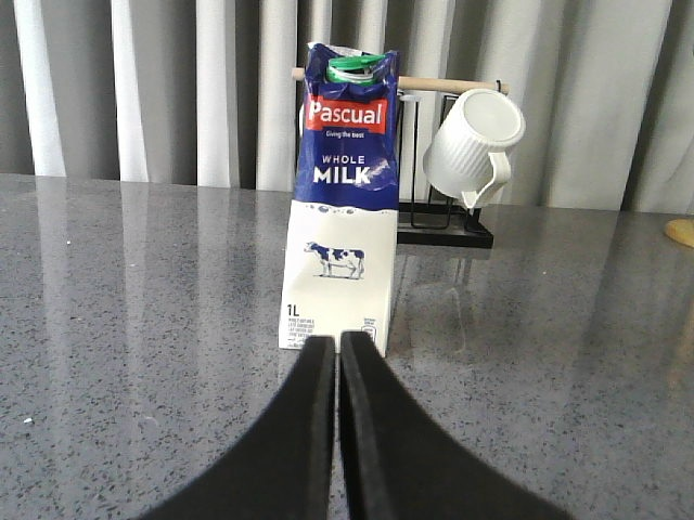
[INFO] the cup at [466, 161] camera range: 54.4 cm
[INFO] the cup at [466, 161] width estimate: 8.3 cm
